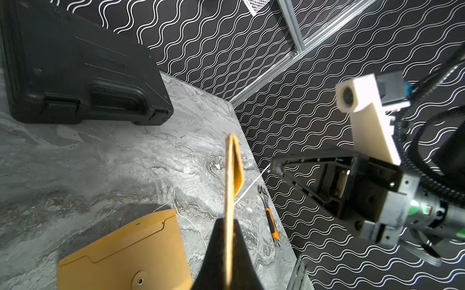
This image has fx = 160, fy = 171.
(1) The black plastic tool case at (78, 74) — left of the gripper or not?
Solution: Yes.
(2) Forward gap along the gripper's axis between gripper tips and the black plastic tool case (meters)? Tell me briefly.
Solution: About 0.186 m.
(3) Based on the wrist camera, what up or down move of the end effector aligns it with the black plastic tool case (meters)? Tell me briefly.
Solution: Estimate: 0.058 m up.
